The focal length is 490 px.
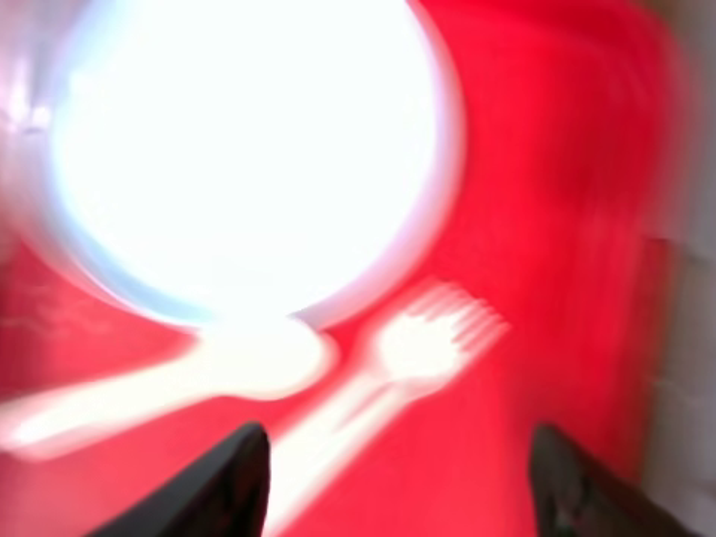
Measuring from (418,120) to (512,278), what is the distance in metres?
0.09

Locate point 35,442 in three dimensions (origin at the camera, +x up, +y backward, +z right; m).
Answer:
(-0.082, -0.239, -0.151)

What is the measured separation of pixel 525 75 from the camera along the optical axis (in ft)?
0.75

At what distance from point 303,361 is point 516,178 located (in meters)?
0.14

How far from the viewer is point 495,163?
0.752ft

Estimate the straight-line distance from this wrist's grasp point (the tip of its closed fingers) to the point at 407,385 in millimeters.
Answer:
136

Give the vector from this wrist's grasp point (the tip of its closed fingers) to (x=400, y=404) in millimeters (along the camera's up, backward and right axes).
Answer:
(-31, -136, 13)

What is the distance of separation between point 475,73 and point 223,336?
174 mm

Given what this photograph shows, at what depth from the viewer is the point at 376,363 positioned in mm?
231

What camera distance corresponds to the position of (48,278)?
0.24 m

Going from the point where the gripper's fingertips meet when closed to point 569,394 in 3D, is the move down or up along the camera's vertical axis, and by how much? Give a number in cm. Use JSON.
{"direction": "down", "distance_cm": 2.7}

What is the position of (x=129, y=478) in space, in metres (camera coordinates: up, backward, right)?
(-0.101, -0.241, -0.109)

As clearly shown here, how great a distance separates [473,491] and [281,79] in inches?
8.62

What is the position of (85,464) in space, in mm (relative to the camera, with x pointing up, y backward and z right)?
(-94, -242, -130)

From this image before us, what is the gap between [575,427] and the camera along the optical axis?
0.747ft

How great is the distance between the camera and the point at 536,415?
229mm

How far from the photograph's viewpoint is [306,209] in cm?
23.3

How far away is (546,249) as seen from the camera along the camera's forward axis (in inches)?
8.98

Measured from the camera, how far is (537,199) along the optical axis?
22.8cm

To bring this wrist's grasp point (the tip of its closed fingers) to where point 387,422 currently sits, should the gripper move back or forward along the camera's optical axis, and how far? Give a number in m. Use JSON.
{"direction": "forward", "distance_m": 0.137}

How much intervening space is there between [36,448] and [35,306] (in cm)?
6.7

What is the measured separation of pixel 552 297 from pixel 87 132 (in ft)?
0.77
